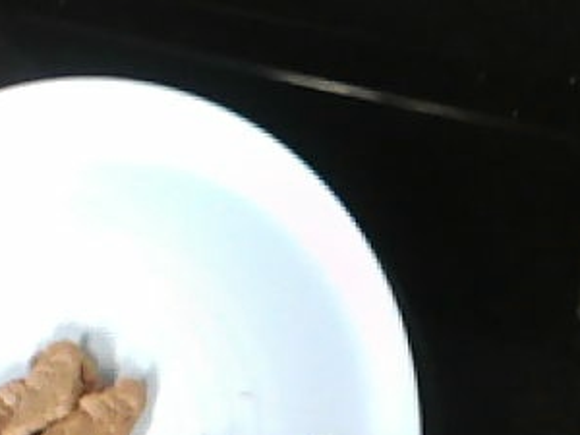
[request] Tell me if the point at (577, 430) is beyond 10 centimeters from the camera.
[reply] yes
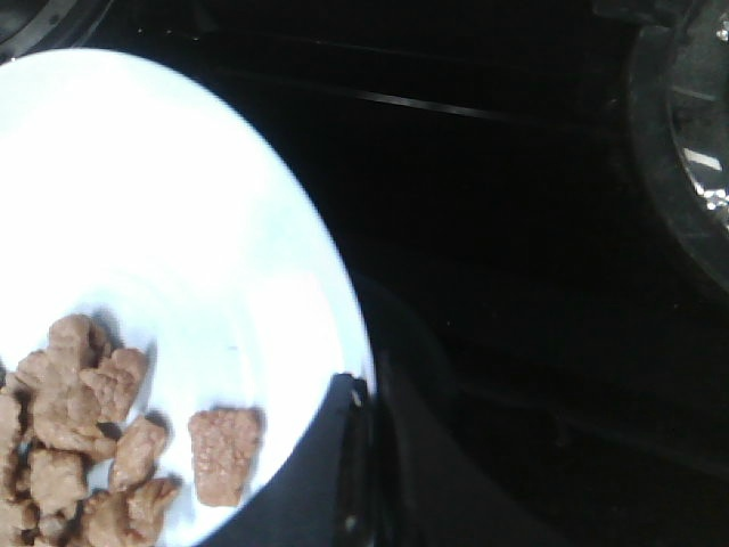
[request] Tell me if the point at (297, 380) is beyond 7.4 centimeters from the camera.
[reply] yes
